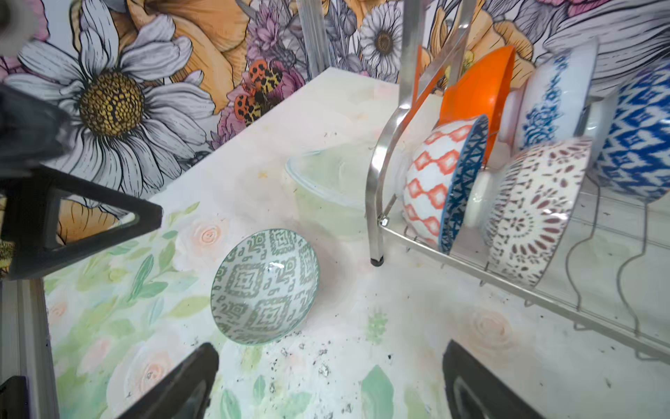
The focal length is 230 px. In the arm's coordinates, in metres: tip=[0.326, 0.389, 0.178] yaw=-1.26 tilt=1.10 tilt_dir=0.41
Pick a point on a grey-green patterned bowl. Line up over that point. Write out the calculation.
Grey-green patterned bowl: pixel (266, 280)
Going straight down, the gripper lands at: (359, 383)
Error right in the image ≈ -0.107 m
Error up in the image ≈ 0.104 m
Image right, in the arm's axes = (cos(yaw), sin(yaw)) = (cos(-1.26), sin(-1.26)) = (0.306, -0.952)
Image up, in the arm's axes = (-sin(yaw), cos(yaw)) = (0.952, 0.306)
Move = error right × image right + error up × image up = -0.107 × (0.306, -0.952) + 0.104 × (0.952, 0.306) = (0.066, 0.134) m
Target = tip + move = (0.326, 0.389) + (0.066, 0.134) = (0.392, 0.523) m
Length of the move = √(0.066² + 0.134²) = 0.149 m
Lined up to begin with (within 0.02 m)? 0.149 ≥ 0.02, so no
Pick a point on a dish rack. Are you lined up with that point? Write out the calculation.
Dish rack: pixel (589, 300)
Going straight down, the gripper lands at: (359, 383)
Error right in the image ≈ 0.233 m
Error up in the image ≈ 0.062 m
Image right, in the arm's axes = (cos(yaw), sin(yaw)) = (cos(-1.26), sin(-1.26)) = (0.306, -0.952)
Image up, in the arm's axes = (-sin(yaw), cos(yaw)) = (0.952, 0.306)
Move = error right × image right + error up × image up = 0.233 × (0.306, -0.952) + 0.062 × (0.952, 0.306) = (0.130, -0.203) m
Target = tip + move = (0.326, 0.389) + (0.130, -0.203) = (0.456, 0.186) m
Length of the move = √(0.130² + (-0.203)²) = 0.241 m
Lined up (within 0.02 m)? 0.241 ≥ 0.02, so no
